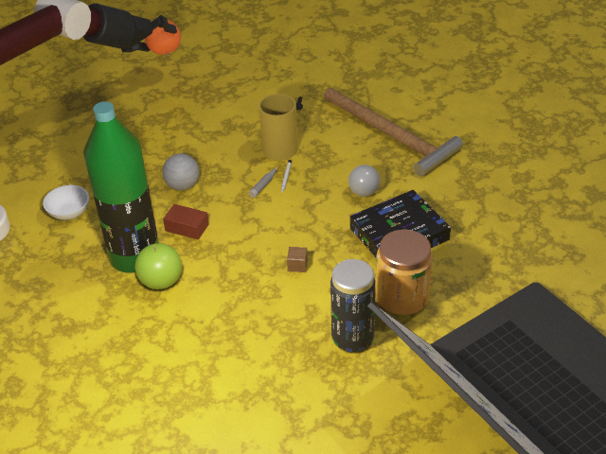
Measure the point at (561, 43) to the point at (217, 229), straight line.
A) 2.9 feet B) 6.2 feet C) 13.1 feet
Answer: A
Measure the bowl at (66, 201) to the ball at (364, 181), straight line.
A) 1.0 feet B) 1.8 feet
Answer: B
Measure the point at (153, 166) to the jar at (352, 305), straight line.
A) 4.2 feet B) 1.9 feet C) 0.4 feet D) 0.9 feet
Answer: B
